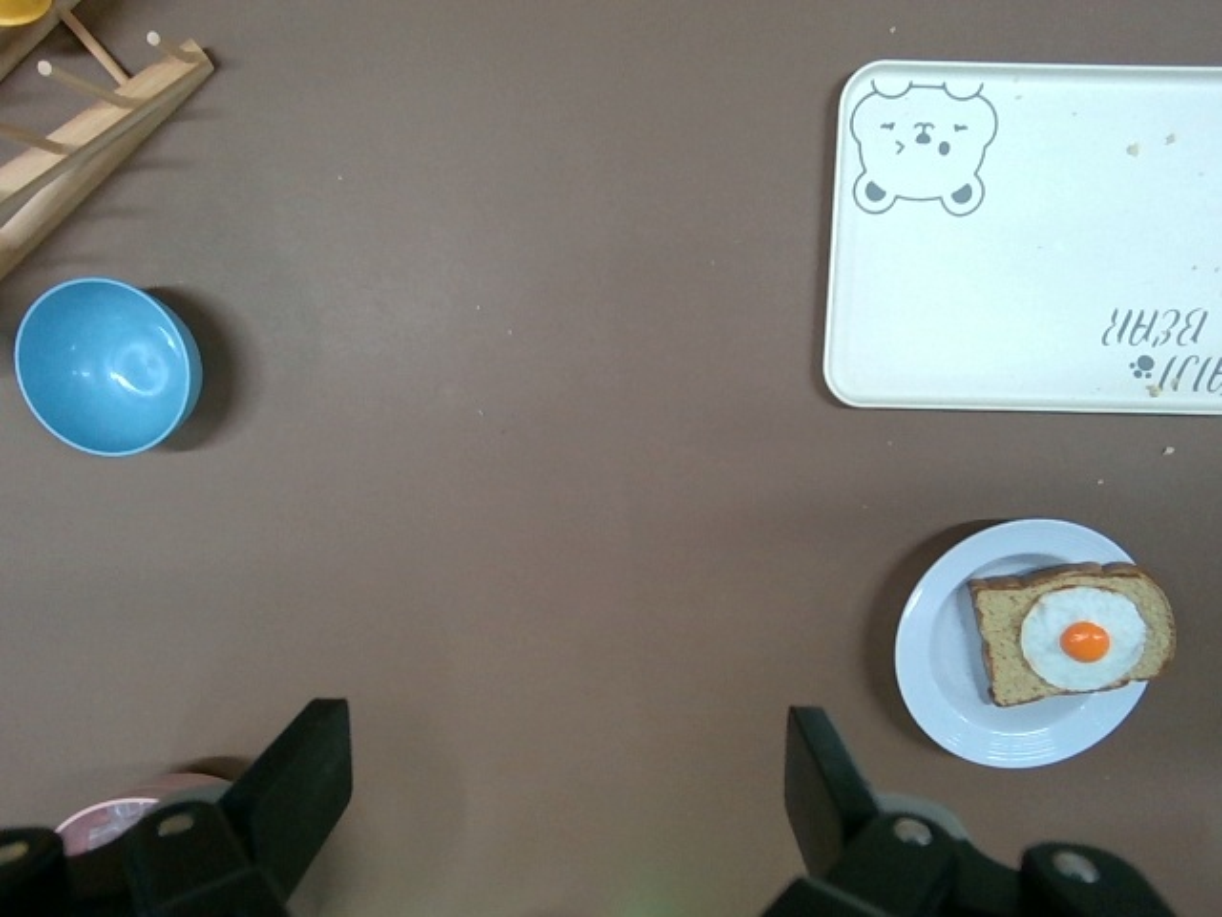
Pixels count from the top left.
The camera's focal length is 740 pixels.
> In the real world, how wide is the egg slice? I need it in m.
0.096 m
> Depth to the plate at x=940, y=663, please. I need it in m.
0.631 m
